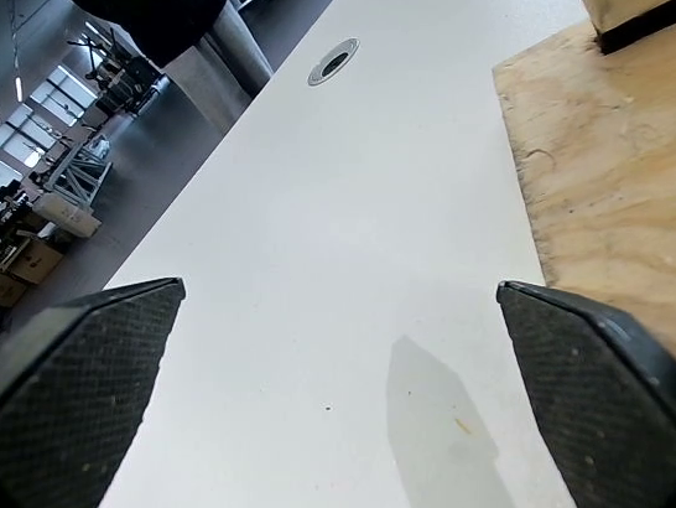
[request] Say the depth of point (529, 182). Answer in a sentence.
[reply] From the look of it, point (529, 182) is 5.1 in from the camera.
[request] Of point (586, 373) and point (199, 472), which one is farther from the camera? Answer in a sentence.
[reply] In this photo, of point (199, 472) and point (586, 373), the more distant one is point (199, 472).
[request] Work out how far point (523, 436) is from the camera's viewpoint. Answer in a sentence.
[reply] From the viewpoint of this photo, point (523, 436) is 3.6 in away.
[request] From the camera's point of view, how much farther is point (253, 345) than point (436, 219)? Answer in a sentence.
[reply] Compared with point (436, 219), point (253, 345) is farther from the lens by 1.2 in.
